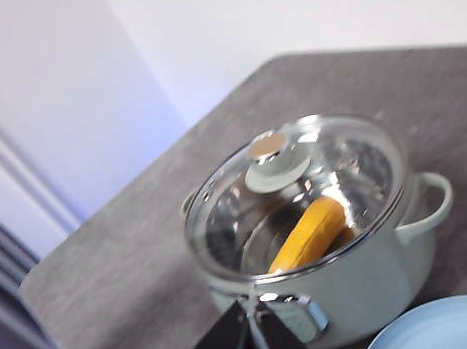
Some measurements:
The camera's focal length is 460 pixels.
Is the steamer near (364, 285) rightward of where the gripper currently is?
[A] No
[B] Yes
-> B
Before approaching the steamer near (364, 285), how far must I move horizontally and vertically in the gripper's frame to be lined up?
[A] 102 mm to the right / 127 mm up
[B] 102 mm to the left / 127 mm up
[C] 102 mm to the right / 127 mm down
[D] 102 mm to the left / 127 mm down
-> C
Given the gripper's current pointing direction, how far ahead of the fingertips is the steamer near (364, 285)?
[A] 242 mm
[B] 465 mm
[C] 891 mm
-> A
